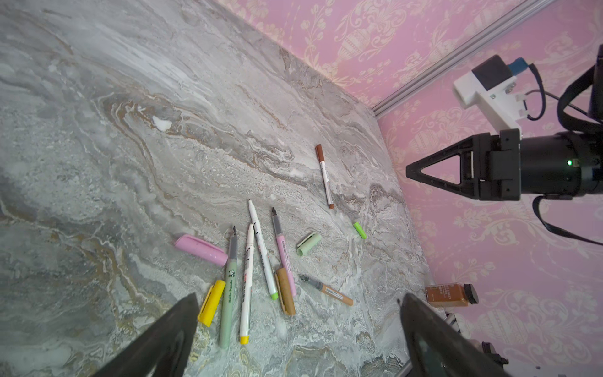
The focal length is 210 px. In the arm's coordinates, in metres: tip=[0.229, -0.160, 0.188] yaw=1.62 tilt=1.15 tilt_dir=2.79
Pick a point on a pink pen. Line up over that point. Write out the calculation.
Pink pen: at (275, 217)
Going straight down, the gripper lands at: (177, 314)
Offset right in the picture ≈ 0.105 m
Offset up in the picture ≈ 0.119 m
Picture right, in the arm's axes = (cos(yaw), sin(yaw)) = (cos(1.62), sin(1.62)) = (-0.049, 0.999)
Picture up, in the arm's axes = (-sin(yaw), cos(yaw)) = (-0.999, -0.049)
Move = offset right · picture right + offset up · picture up = 0.105 · (-0.049, 0.999) + 0.119 · (-0.999, -0.049) = (-0.124, 0.099) m
New position = tip + move = (0.229, -0.160) + (-0.124, 0.099) = (0.105, -0.061) m
Distance to move = √((-0.124)² + 0.099²) = 0.159 m
Lined up already (within 0.02 m)? 0.159 ≥ 0.02, so no
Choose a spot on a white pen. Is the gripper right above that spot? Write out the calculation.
White pen: at (268, 274)
Going straight down, the gripper lands at: (177, 314)
Offset right in the picture ≈ 0.100 m
Offset up in the picture ≈ 0.043 m
Picture right, in the arm's axes = (cos(yaw), sin(yaw)) = (cos(1.62), sin(1.62)) = (-0.049, 0.999)
Picture up, in the arm's axes = (-sin(yaw), cos(yaw)) = (-0.999, -0.049)
Move = offset right · picture right + offset up · picture up = 0.100 · (-0.049, 0.999) + 0.043 · (-0.999, -0.049) = (-0.048, 0.098) m
New position = tip + move = (0.229, -0.160) + (-0.048, 0.098) = (0.181, -0.062) m
Distance to move = √((-0.048)² + 0.098²) = 0.109 m
Lined up (within 0.02 m)? 0.109 ≥ 0.02, so no
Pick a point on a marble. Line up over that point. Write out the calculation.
Marble: at (164, 118)
Going straight down, the gripper lands at: (177, 314)
Offset right in the picture ≈ -0.069 m
Offset up in the picture ≈ 0.205 m
Picture right, in the arm's axes = (cos(yaw), sin(yaw)) = (cos(1.62), sin(1.62)) = (-0.049, 0.999)
Picture up, in the arm's axes = (-sin(yaw), cos(yaw)) = (-0.999, -0.049)
Move = offset right · picture right + offset up · picture up = -0.069 · (-0.049, 0.999) + 0.205 · (-0.999, -0.049) = (-0.201, -0.079) m
New position = tip + move = (0.229, -0.160) + (-0.201, -0.079) = (0.028, -0.239) m
Distance to move = √((-0.201)² + (-0.079)²) = 0.216 m
Lined up already (within 0.02 m)? 0.216 ≥ 0.02, so no
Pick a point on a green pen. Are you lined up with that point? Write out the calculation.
Green pen: at (231, 264)
Going straight down, the gripper lands at: (177, 314)
Offset right in the picture ≈ 0.044 m
Offset up in the picture ≈ 0.047 m
Picture right, in the arm's axes = (cos(yaw), sin(yaw)) = (cos(1.62), sin(1.62)) = (-0.049, 0.999)
Picture up, in the arm's axes = (-sin(yaw), cos(yaw)) = (-0.999, -0.049)
Move = offset right · picture right + offset up · picture up = 0.044 · (-0.049, 0.999) + 0.047 · (-0.999, -0.049) = (-0.049, 0.042) m
New position = tip + move = (0.229, -0.160) + (-0.049, 0.042) = (0.180, -0.118) m
Distance to move = √((-0.049)² + 0.042²) = 0.065 m
Lined up (within 0.02 m)? 0.065 ≥ 0.02, so no
